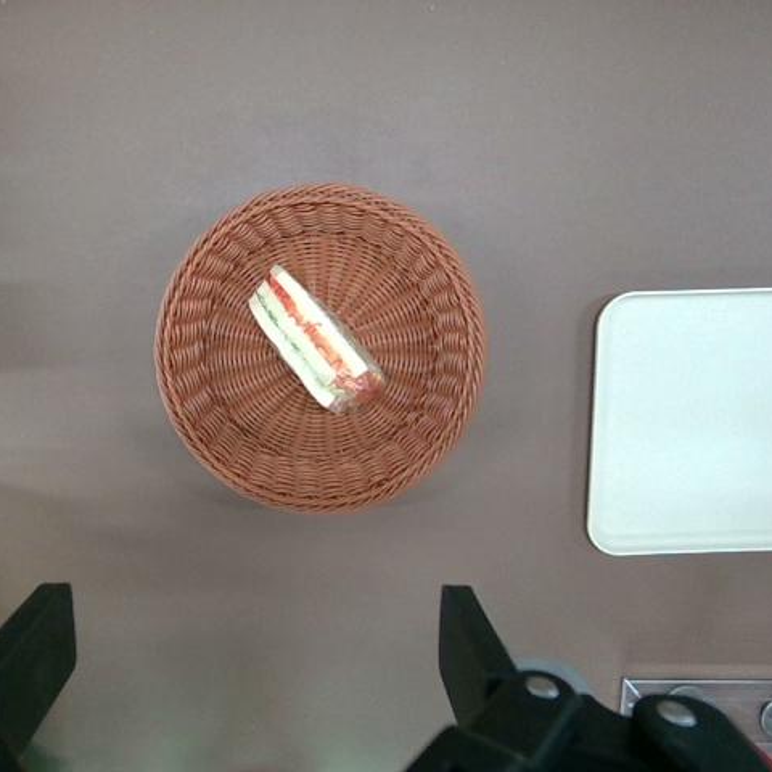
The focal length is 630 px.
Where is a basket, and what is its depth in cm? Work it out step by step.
Pixel: (362, 253)
Edge pixels: (204, 464), (437, 231)
Span in the image = √((437 - 204)² + (464 - 231)²) = 330 px
Real span ≈ 29.4 cm
Distance = focal length · real span / span in the image = 630 · 29.4 / 330 = 56.1 cm
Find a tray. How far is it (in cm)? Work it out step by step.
Pixel: (706, 378)
Edge pixels: (702, 290), (702, 550)
Span in the image = 550 - 290 = 260 px
Real span ≈ 26.6 cm
Distance = focal length · real span / span in the image = 630 · 26.6 / 260 = 64.5 cm
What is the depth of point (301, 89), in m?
0.569
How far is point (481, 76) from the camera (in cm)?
56.6
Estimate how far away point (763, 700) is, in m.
0.667
